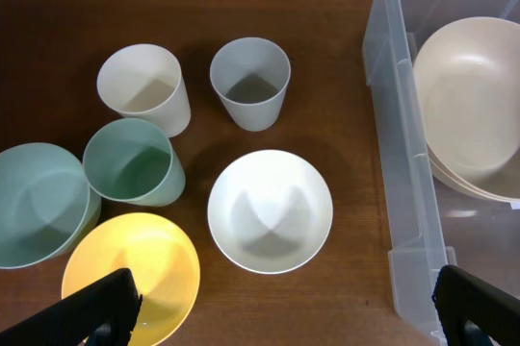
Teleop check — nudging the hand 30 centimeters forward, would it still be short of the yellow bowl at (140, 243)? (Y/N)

N.

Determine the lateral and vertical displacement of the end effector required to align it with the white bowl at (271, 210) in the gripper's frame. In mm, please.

20 millimeters to the left / 115 millimeters down.

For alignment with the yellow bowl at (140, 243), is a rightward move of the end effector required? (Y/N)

N.

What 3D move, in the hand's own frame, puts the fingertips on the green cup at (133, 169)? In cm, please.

17.0 centimeters to the left / 7.3 centimeters down / 23.5 centimeters forward.

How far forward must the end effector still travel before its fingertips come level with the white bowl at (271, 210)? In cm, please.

22.1 centimeters.

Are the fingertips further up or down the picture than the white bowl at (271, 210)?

Down.

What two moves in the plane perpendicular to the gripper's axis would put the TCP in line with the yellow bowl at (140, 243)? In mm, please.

156 millimeters to the left / 137 millimeters down.

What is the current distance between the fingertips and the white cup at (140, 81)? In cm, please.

32.0 centimeters.

